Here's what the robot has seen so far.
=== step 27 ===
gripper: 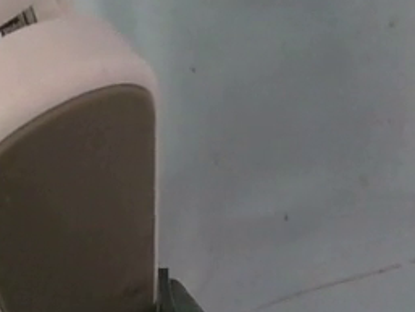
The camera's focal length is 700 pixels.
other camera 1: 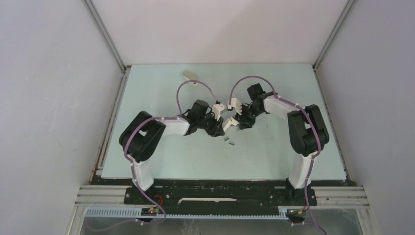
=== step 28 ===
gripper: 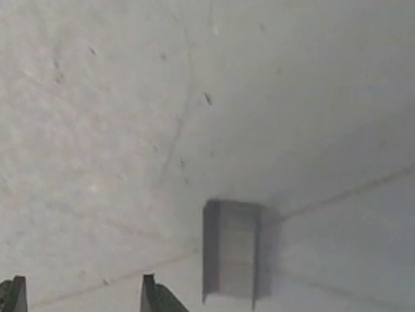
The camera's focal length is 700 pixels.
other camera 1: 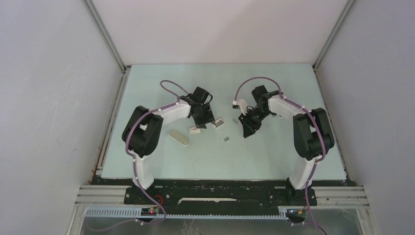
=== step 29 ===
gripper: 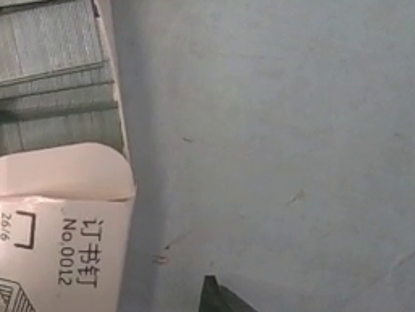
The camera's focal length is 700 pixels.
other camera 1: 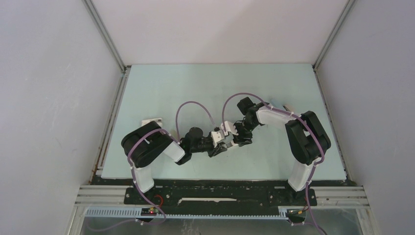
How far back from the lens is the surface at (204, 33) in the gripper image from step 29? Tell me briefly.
Depth: 13.9 centimeters.

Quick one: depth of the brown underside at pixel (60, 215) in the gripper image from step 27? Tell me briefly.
8.7 centimeters, roughly.

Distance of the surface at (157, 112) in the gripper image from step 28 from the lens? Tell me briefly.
Somewhere near 16.8 centimeters.

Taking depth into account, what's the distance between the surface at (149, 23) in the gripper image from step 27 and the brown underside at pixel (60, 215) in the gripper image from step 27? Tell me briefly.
About 7.5 centimeters, straight-line.

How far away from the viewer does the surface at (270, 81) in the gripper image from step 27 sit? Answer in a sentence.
I'd estimate 15.7 centimeters.

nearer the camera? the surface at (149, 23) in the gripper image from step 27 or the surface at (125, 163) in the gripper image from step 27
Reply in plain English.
Closer: the surface at (125, 163) in the gripper image from step 27

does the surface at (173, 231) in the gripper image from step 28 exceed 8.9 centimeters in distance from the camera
yes

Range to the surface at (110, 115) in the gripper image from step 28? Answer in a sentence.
It's roughly 17.1 centimeters from the lens.

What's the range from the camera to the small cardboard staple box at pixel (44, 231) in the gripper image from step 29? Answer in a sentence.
It's 12.2 centimeters away.

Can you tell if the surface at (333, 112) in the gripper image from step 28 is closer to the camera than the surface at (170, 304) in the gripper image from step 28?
no

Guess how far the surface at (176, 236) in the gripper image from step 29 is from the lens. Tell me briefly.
Approximately 14.9 centimeters.

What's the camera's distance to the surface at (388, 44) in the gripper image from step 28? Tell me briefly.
15.2 centimeters from the camera.

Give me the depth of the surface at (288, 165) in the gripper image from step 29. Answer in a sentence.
The camera is 14.9 centimeters from the surface at (288, 165) in the gripper image from step 29.

